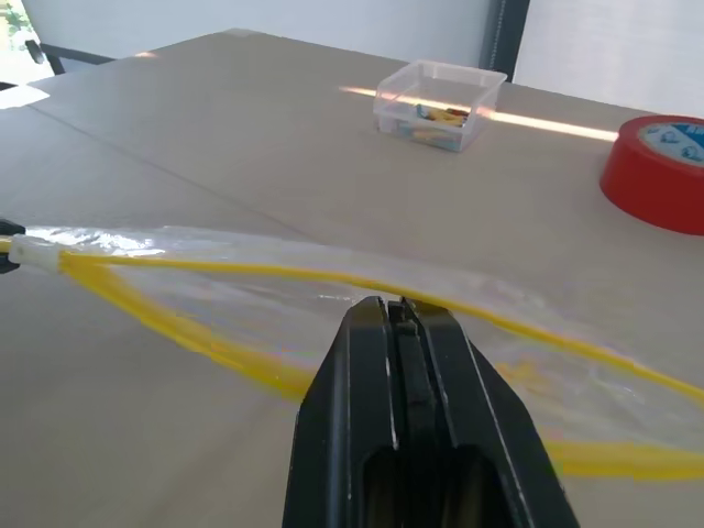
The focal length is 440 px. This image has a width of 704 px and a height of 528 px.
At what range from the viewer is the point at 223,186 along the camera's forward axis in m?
0.379

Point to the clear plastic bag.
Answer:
(330, 288)

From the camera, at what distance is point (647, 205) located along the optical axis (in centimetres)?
35.0

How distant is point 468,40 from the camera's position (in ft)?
2.698

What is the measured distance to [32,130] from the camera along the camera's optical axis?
0.480m

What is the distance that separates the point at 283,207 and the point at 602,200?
0.277 metres

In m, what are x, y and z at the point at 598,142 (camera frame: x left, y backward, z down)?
(-0.269, -0.457, -0.130)

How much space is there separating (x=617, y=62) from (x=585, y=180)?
0.447m

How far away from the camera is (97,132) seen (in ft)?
1.557

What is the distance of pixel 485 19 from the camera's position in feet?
2.602

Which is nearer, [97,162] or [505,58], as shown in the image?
[97,162]

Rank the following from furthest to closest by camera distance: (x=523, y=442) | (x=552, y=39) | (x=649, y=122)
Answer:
1. (x=552, y=39)
2. (x=649, y=122)
3. (x=523, y=442)

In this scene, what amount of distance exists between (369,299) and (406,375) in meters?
0.027

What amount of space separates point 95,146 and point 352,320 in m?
0.470

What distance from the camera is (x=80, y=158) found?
425 mm

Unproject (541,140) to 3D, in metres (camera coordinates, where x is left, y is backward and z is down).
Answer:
(-0.208, -0.458, -0.132)

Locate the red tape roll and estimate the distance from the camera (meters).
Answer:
(659, 174), 0.338 meters

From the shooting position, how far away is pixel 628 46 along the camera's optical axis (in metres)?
0.677

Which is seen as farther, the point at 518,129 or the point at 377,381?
the point at 518,129
